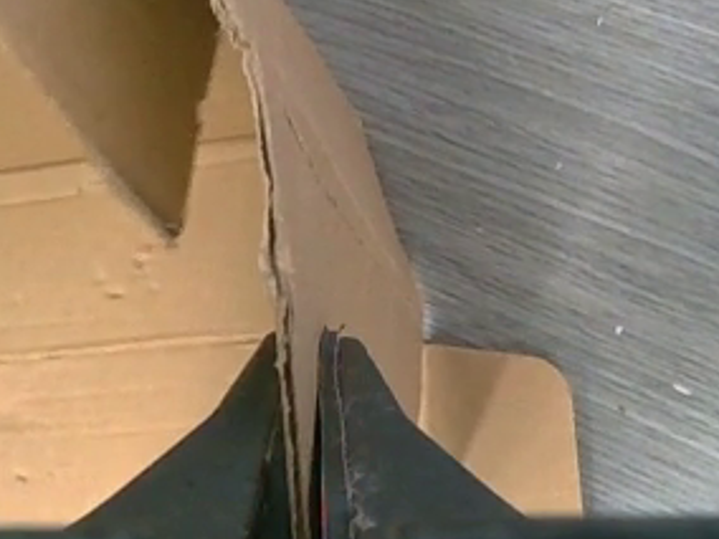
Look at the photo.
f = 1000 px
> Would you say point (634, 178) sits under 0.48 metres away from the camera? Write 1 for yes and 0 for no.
1
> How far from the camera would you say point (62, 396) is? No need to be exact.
0.29 metres.
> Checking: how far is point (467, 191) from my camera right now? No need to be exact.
0.27 metres.
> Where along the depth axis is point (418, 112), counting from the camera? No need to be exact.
0.28 metres.
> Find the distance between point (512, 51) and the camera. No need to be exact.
0.27 metres.
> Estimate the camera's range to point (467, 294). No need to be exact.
0.27 metres.
